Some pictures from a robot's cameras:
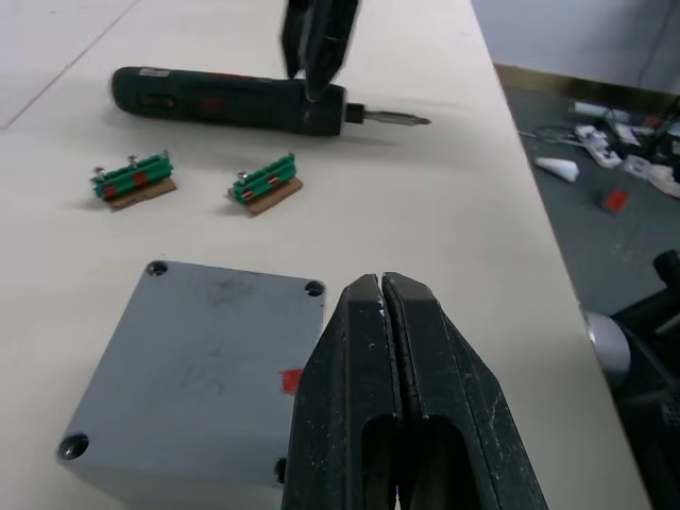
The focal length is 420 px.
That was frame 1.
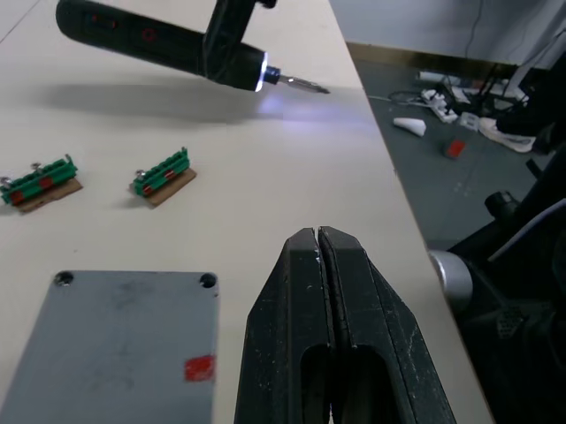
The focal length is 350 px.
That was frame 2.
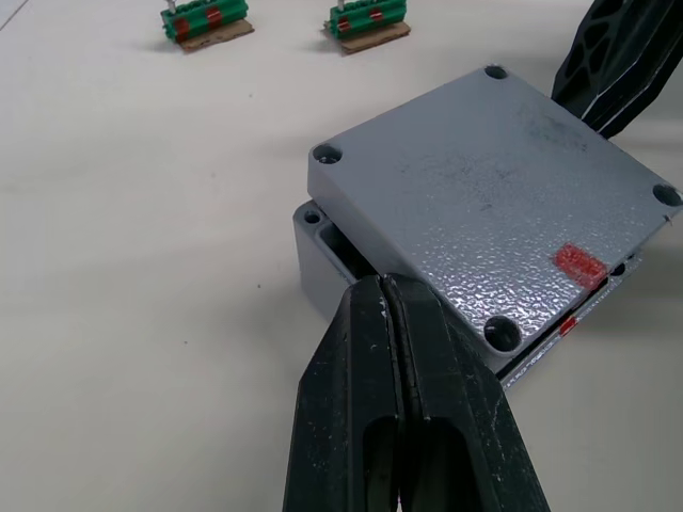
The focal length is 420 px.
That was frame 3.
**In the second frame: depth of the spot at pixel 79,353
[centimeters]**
12.5

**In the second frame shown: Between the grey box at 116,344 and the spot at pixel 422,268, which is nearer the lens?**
grey box at 116,344

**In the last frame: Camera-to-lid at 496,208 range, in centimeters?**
10.3

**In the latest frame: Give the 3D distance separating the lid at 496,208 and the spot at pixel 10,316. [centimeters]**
15.5

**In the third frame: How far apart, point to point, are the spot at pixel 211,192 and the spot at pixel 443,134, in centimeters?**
9.7

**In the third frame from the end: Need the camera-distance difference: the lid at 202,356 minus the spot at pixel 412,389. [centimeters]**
7.5

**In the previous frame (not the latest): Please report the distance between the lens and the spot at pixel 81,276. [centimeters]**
14.4

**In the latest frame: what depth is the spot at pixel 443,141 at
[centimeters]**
11.4

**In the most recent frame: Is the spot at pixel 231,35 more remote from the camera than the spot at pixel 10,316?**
Yes.

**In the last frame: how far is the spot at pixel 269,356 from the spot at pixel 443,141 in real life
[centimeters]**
8.3

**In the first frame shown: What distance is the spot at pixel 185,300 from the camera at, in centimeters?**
15.0

